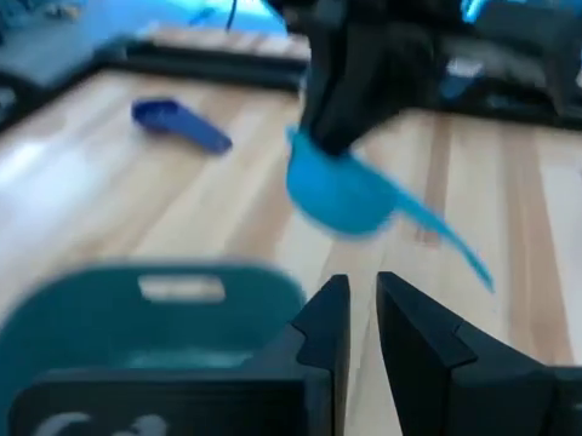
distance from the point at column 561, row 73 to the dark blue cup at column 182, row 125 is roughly 15.2 inches
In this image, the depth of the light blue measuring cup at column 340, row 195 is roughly 7.3 inches.
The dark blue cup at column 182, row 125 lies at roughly 17.8 inches from the camera.
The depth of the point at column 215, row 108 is 20.2 inches.
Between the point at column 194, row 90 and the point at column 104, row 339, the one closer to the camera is the point at column 104, row 339.
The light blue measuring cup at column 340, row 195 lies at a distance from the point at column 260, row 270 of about 2.5 inches.
